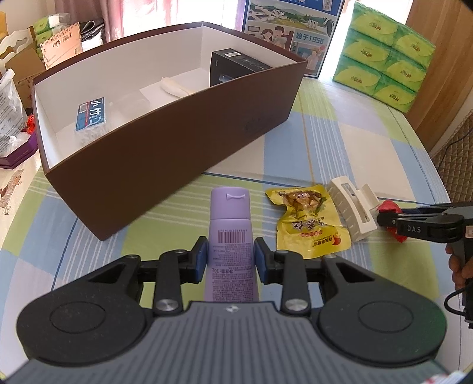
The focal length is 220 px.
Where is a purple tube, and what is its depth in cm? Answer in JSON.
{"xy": [230, 275], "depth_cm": 12.4}
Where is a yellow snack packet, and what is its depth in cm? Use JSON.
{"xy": [311, 229], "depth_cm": 23.0}
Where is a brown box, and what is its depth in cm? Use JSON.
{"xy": [166, 139], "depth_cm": 18.4}
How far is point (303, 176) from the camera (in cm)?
29.3
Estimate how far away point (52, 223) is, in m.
0.203
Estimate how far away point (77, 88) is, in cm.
26.9
